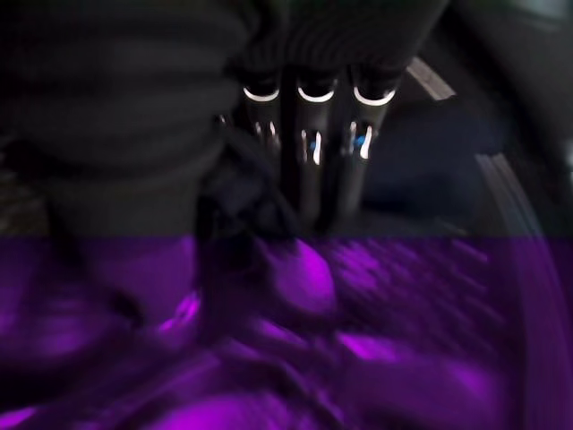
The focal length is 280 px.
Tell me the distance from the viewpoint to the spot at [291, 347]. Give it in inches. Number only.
3.4
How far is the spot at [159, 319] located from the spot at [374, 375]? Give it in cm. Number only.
6.5
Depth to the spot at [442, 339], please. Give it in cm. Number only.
9.4
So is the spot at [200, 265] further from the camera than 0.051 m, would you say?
Yes
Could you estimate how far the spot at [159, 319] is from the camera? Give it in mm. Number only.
84
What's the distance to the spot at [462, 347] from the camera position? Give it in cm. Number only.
9.4
